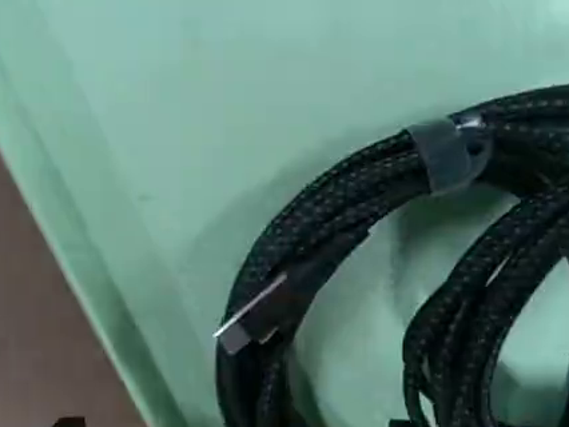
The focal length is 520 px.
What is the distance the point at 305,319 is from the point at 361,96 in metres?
0.075

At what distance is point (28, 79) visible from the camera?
6.02 inches

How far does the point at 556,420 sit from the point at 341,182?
0.405 feet

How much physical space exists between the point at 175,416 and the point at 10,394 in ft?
0.190

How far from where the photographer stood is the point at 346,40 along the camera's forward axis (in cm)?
16.1

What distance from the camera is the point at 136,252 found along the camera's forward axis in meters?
0.167

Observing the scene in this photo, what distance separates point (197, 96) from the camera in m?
0.158

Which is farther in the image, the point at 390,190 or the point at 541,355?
the point at 541,355

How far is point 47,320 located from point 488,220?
0.150m

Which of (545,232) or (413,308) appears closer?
(545,232)

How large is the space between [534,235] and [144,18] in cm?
12.6

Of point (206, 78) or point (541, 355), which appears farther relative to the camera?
point (541, 355)

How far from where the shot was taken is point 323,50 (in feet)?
0.526

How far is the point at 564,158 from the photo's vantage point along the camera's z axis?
0.148 m

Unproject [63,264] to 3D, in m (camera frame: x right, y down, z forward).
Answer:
(-0.072, 0.017, 0.165)

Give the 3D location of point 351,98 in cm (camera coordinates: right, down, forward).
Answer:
(2.1, -3.5, 16.4)

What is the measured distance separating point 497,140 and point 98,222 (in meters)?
0.122

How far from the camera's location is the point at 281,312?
156 millimetres

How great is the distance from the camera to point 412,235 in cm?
17.3

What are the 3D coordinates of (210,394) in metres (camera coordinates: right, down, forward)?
(-0.027, 0.065, 0.180)

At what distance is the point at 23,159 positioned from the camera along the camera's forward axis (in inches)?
6.18
